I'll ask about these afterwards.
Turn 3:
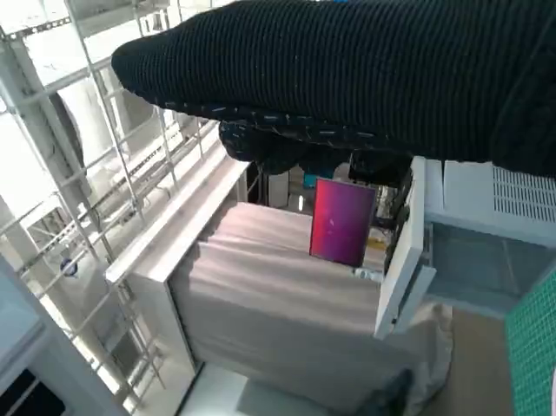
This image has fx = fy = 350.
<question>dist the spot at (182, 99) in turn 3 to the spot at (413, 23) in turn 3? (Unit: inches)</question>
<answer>roughly 2.1 inches</answer>
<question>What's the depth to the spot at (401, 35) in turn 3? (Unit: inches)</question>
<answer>roughly 2.5 inches</answer>
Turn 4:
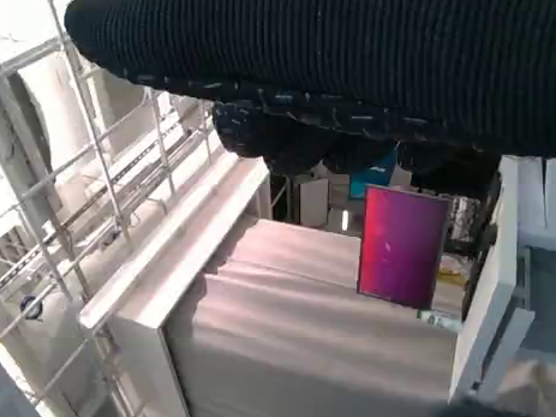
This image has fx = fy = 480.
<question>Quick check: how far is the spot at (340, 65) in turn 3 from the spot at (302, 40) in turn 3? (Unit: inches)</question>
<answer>roughly 0.4 inches</answer>
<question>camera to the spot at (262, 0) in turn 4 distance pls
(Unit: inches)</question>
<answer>roughly 2.7 inches</answer>
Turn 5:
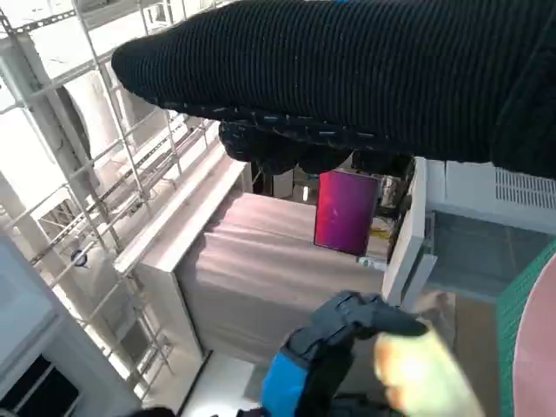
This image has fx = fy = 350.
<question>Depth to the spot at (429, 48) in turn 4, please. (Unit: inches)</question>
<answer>roughly 2.5 inches</answer>
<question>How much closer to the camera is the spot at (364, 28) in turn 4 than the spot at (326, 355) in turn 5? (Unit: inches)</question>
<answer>6.2 inches</answer>
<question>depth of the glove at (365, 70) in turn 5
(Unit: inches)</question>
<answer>roughly 2.6 inches</answer>
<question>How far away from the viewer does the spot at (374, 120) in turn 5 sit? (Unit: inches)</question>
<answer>roughly 2.7 inches</answer>
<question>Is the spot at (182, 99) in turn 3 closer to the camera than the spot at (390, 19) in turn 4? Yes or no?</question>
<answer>no</answer>
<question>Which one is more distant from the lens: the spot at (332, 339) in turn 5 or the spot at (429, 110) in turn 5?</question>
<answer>the spot at (332, 339) in turn 5</answer>
